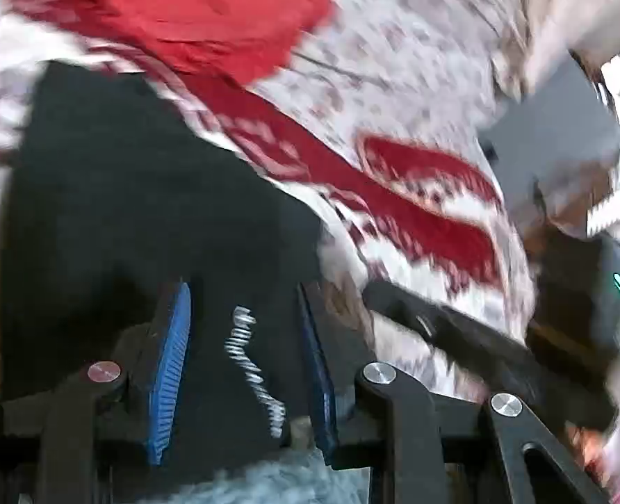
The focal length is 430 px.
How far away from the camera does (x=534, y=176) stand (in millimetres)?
1284

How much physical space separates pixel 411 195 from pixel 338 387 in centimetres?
70.3

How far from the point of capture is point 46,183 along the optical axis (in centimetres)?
16.7

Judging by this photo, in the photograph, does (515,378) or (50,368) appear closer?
(50,368)

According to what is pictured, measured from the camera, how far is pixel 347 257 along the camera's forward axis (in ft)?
1.389

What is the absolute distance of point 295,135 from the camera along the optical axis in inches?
18.01

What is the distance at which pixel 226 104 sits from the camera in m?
0.371

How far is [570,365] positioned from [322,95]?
57.6cm

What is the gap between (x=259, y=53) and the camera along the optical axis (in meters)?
0.437

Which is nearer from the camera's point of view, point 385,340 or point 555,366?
point 555,366

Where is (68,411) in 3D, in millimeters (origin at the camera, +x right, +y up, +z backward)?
(-41, -30, -64)

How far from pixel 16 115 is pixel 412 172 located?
2.316ft

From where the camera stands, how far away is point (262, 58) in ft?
1.467

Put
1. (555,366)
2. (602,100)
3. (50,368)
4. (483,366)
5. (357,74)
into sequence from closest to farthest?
(50,368) < (483,366) < (555,366) < (357,74) < (602,100)

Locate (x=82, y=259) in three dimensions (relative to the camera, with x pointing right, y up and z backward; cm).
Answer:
(-9.8, -0.6, -16.8)

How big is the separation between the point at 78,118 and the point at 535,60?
42.73 inches

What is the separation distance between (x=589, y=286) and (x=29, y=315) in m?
0.291

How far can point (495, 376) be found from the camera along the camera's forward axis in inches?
7.68

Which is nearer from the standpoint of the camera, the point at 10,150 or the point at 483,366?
the point at 10,150

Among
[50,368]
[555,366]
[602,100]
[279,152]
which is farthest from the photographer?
[602,100]

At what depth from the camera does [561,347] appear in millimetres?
232

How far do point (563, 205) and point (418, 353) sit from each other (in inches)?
46.87

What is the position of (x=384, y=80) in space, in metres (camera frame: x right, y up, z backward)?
(0.143, 0.306, -0.732)
